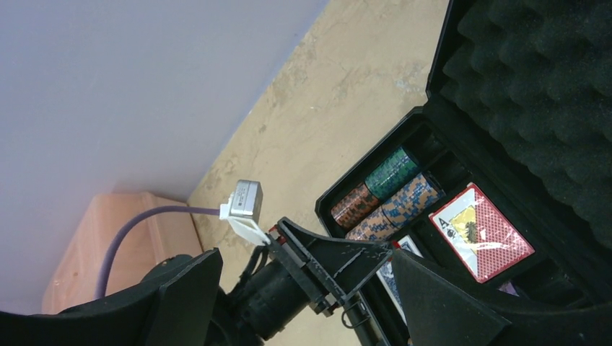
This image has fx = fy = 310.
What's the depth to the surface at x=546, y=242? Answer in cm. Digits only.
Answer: 29.0
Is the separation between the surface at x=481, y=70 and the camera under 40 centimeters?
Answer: yes
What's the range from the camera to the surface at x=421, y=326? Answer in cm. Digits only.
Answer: 10.8
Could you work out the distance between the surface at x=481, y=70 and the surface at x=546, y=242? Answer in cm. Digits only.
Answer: 17.5
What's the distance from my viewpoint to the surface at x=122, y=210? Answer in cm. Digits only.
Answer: 65.6
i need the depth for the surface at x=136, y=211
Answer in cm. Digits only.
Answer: 67.2
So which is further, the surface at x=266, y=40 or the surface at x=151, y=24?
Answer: surface at x=266, y=40
